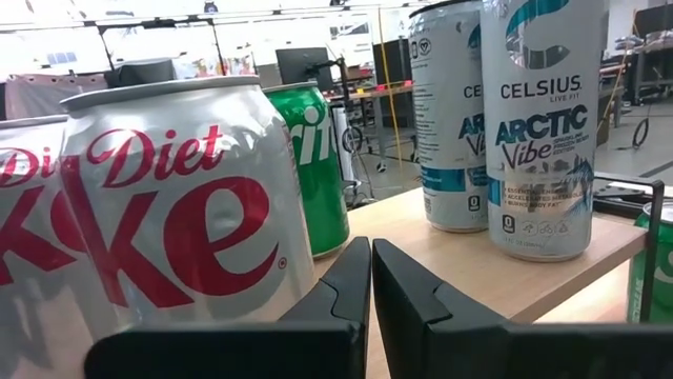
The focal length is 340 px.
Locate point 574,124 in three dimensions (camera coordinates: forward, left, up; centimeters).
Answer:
(17.5, -12.2, 3.5)

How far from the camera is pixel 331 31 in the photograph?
4841 mm

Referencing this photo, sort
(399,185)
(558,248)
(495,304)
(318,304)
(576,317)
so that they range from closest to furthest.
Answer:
(318,304) → (495,304) → (558,248) → (576,317) → (399,185)

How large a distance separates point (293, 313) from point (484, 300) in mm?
147

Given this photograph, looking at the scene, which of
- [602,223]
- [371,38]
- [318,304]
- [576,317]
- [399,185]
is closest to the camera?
[318,304]

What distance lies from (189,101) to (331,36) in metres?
5.245

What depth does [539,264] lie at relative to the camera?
200 mm

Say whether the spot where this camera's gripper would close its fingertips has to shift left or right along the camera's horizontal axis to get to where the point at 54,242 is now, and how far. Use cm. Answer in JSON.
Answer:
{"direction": "left", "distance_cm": 11.1}

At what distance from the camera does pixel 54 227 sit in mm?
119

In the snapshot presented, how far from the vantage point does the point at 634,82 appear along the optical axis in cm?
402.7

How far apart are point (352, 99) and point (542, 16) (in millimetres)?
3389

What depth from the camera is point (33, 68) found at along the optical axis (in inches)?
143.48

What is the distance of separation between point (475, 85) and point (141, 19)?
4.739m

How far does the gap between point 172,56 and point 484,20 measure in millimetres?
4516

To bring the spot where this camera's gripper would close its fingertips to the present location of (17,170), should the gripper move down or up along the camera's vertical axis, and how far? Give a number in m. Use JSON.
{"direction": "up", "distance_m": 0.027}

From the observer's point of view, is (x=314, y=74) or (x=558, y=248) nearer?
(x=558, y=248)

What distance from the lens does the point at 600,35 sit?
16.6 cm

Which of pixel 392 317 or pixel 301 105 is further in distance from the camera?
pixel 301 105

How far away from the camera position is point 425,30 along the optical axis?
0.723 feet

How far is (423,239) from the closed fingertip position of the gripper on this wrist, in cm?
15.4

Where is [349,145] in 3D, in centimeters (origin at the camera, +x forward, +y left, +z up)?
(338.5, -10.1, 46.2)

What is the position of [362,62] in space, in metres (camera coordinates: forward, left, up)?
(5.016, -0.336, 1.914)

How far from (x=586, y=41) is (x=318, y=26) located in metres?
5.170

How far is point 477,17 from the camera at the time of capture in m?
0.204

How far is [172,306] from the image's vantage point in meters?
0.087

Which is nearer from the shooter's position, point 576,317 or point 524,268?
point 524,268

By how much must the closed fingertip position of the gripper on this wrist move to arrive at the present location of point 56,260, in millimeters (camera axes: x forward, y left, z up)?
(11, 111, -5)
